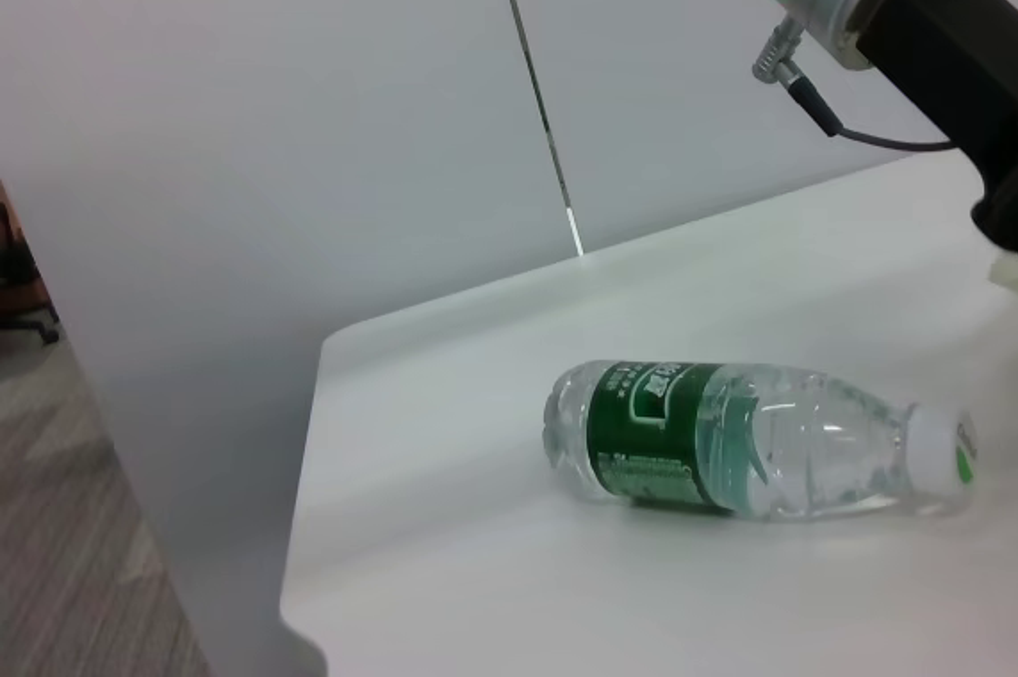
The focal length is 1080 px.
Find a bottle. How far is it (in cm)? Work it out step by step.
Location: (751, 440)
Edges: (544, 432), (976, 450)
Size in the image = √((976 − 544)² + (450 − 432)²) = 432 px
Real size ≈ 18.2 cm
Depth = focal length × real size ÷ size in the image = 1080 × 18.2 ÷ 432 = 45.5 cm
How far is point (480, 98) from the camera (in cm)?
83.5
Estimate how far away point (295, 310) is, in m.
0.853
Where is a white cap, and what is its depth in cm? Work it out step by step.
Location: (940, 446)
Edges: (934, 496), (946, 412)
Size in the image = √((946 − 934)² + (496 − 412)²) = 85 px
Real size ≈ 3.1 cm
Depth = focal length × real size ÷ size in the image = 1080 × 3.1 ÷ 85 = 39.4 cm
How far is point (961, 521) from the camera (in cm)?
40.5
